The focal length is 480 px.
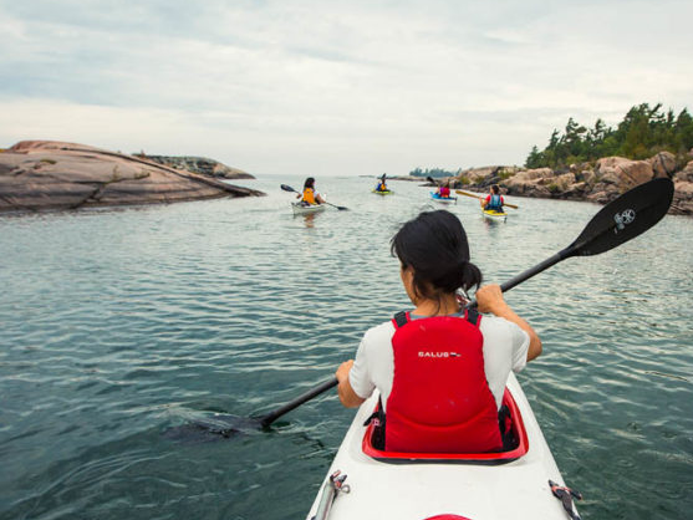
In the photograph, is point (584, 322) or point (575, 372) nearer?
point (575, 372)

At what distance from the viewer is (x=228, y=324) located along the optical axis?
31.5 ft

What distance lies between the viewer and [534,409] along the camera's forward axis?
5.47 meters

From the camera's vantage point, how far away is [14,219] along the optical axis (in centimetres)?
2881

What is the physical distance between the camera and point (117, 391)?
6.78m

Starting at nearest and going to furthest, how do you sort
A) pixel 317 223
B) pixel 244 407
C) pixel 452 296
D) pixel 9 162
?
1. pixel 452 296
2. pixel 244 407
3. pixel 317 223
4. pixel 9 162

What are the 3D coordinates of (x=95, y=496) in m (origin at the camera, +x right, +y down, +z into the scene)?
(-2.15, 2.13, 4.56)

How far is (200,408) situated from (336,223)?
22241 mm

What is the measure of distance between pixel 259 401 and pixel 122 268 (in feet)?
34.1

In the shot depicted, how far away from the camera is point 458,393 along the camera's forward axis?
2.47 meters

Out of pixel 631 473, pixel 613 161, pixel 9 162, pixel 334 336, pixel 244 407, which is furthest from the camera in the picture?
pixel 613 161

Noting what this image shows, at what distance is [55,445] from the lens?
5507 mm

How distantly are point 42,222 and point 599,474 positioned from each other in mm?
29112

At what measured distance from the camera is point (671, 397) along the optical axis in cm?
552

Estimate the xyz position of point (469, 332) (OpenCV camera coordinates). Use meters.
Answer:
(0.64, 0.37, 2.33)

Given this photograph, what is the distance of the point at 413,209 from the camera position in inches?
1461

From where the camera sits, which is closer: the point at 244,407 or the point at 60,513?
the point at 60,513

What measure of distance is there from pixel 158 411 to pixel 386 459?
13.6ft

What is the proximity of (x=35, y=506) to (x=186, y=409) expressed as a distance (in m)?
1.82

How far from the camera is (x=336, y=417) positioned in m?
5.72

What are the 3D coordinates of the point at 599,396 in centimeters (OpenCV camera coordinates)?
(342, 184, 575)

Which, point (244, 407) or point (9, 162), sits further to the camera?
point (9, 162)

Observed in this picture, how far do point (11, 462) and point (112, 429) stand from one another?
2.78 ft
